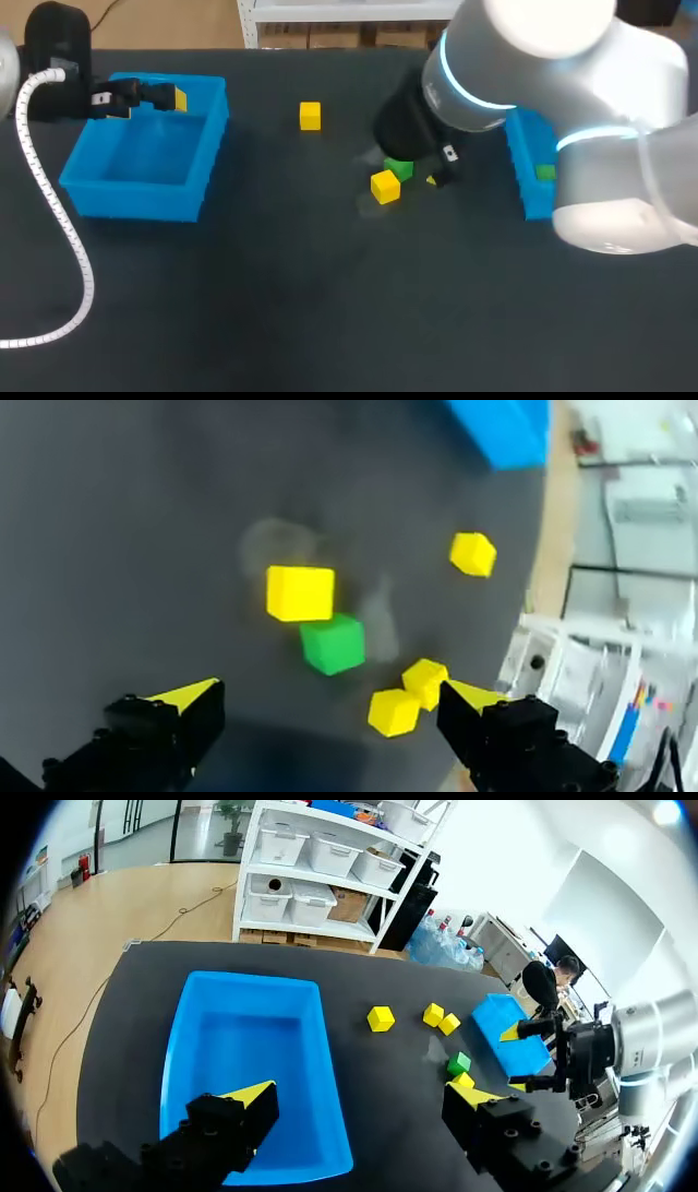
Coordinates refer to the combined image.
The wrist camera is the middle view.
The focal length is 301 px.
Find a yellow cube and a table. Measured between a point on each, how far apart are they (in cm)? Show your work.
Yellow cube: pixel (300, 593), depth ~ 16.0 cm
Table: pixel (120, 504), depth ~ 13.0 cm
Gap across the image ~ 11.3 cm
Depth gap = 16.0 - 13.0 = 3.0 cm
Straight-line distance = sqrt(gap across the image**2 + depth gap**2) = sqrt(11.3**2 + 3.0**2) = 11.7 cm
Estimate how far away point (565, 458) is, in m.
1.994
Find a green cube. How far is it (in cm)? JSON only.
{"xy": [331, 643], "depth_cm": 17.2}
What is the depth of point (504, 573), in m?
0.308
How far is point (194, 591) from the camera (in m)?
0.157
